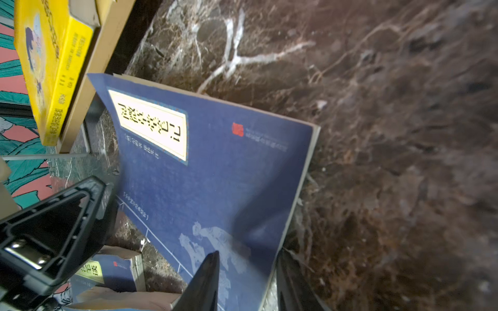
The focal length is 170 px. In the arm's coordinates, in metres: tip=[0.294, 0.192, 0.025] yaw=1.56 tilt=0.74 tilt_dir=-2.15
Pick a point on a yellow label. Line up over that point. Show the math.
Yellow label: at (156, 122)
Going straight down, the gripper lands at: (250, 255)
Error right in the image: about -0.076 m
Error up in the image: about 0.073 m
Image right, in the arm's axes = (cos(yaw), sin(yaw)) = (cos(1.56), sin(1.56)) = (0.011, 1.000)
Image up, in the arm's axes = (-sin(yaw), cos(yaw)) = (-1.000, 0.011)
Move = error right * image right + error up * image up = -0.076 * (0.011, 1.000) + 0.073 * (-1.000, 0.011) = (-0.074, -0.075) m
Target = tip + move = (0.294, 0.192) + (-0.074, -0.075) = (0.220, 0.117) m
Length of the move = sqrt((-0.074)^2 + (-0.075)^2) = 0.105 m
Lined up to begin with (within 0.02 m)? 0.105 >= 0.02, so no
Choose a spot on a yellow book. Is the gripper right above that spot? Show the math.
Yellow book: at (54, 25)
Going straight down, the gripper lands at: (250, 255)
Error right in the image: about -0.158 m
Error up in the image: about 0.147 m
Image right, in the arm's axes = (cos(yaw), sin(yaw)) = (cos(1.56), sin(1.56)) = (0.011, 1.000)
Image up, in the arm's axes = (-sin(yaw), cos(yaw)) = (-1.000, 0.011)
Move = error right * image right + error up * image up = -0.158 * (0.011, 1.000) + 0.147 * (-1.000, 0.011) = (-0.149, -0.156) m
Target = tip + move = (0.294, 0.192) + (-0.149, -0.156) = (0.145, 0.036) m
Length of the move = sqrt((-0.149)^2 + (-0.156)^2) = 0.216 m
Lined up (within 0.02 m)? 0.216 >= 0.02, so no
